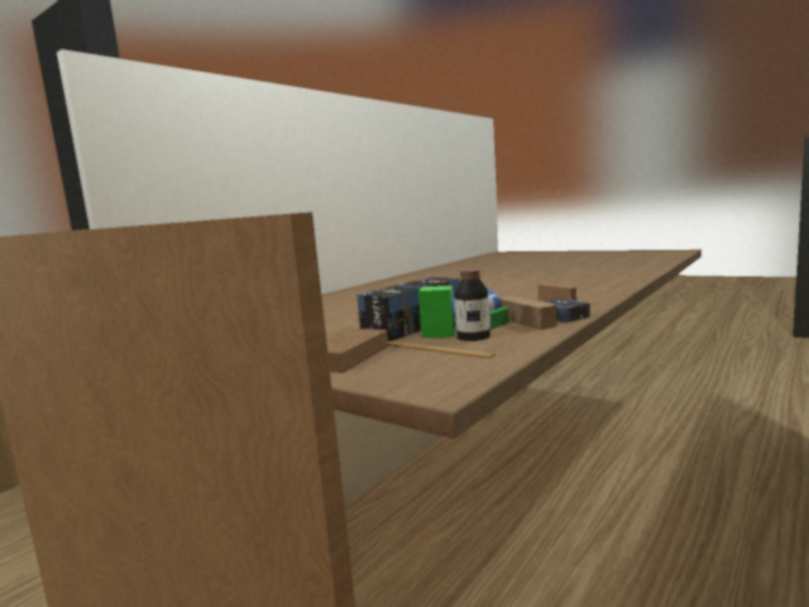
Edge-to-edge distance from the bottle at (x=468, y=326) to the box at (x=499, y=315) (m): 0.02 metres
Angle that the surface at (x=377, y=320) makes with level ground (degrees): 90°
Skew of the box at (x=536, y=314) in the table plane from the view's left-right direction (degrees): 65°
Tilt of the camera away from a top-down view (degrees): 79°
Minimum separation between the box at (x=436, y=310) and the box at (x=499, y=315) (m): 0.05 metres
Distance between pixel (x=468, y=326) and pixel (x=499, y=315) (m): 0.10 metres
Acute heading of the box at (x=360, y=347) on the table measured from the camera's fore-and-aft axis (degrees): 28°
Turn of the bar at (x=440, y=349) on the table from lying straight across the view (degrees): 37°
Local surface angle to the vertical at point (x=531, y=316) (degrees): 0°
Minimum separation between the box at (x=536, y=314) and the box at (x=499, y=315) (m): 0.01 metres
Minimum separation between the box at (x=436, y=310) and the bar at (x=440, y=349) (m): 0.04 metres
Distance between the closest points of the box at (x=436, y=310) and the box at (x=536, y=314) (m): 0.11 metres
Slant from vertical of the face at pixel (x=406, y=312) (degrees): 0°
